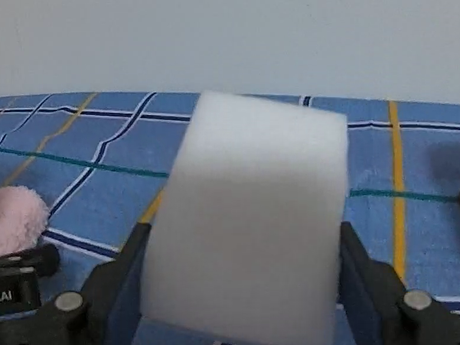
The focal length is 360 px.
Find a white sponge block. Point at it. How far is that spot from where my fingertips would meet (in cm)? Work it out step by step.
Where the fingertips would meet: pixel (245, 236), depth ≈ 12.9 cm
White sponge block: pixel (242, 255), depth ≈ 9.9 cm
Forward = object depth − fingertip depth = 9.9 − 12.9 = -3.0 cm
Right of the fingertips ≈ -0.1 cm
Down from the fingertips ≈ -0.3 cm
Total distance = √(forward² + right² + down²) = √((-3.0)² + (-0.1)² + (-0.3)²) = 3.0 cm
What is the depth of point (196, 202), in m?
0.11
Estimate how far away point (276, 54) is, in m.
0.32
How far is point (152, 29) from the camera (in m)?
0.34
